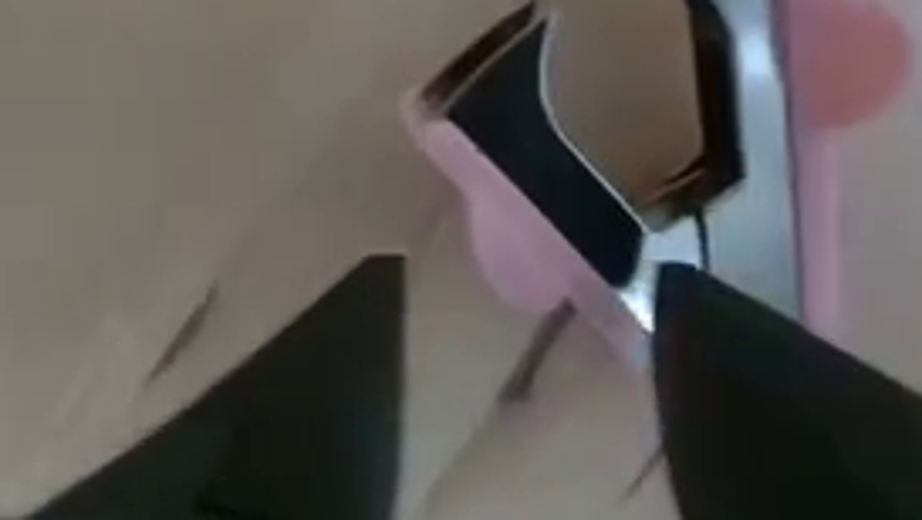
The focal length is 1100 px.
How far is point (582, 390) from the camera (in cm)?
12.8
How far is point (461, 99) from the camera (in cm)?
10.0
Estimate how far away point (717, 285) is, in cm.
9.9
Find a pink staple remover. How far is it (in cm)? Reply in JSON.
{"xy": [805, 48], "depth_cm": 11.2}
